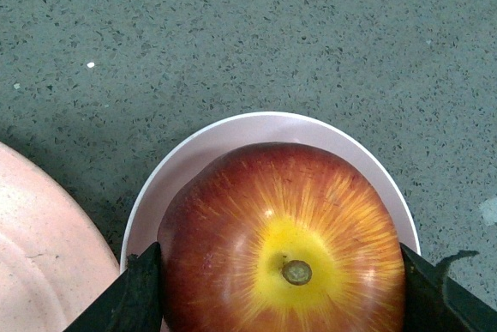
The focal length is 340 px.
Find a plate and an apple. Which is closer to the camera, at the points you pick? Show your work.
Plate: at (239, 130), depth ≈ 14.0 cm
Apple: at (283, 266), depth ≈ 8.3 cm
Comparison: 8.3 < 14.0
Closer: apple
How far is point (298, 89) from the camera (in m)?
0.198
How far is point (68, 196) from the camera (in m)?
0.127
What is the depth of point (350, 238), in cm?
8.4
